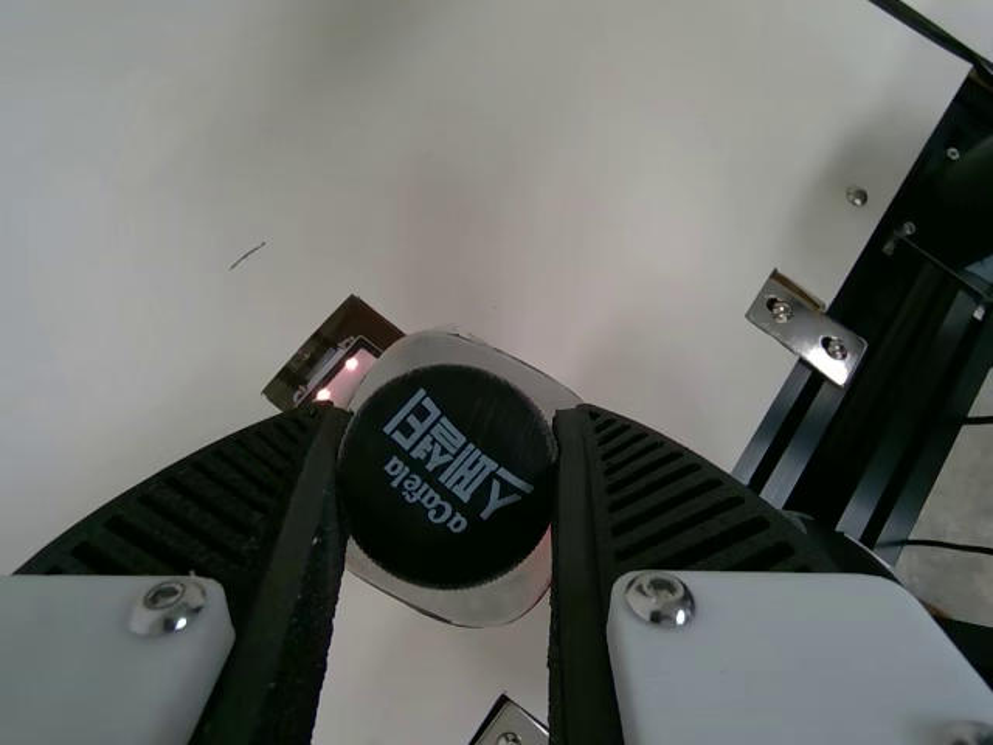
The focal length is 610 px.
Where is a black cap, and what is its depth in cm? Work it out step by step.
Location: (446, 461)
Edge pixels: (437, 585), (454, 366)
Size in the image = √((454 - 437)² + (585 - 366)²) = 220 px
True size ≈ 3.9 cm
Depth = focal length · true size / size in the image = 610 · 3.9 / 220 = 10.8 cm
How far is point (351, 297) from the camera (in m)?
0.328
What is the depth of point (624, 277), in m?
0.351
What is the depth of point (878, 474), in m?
0.340
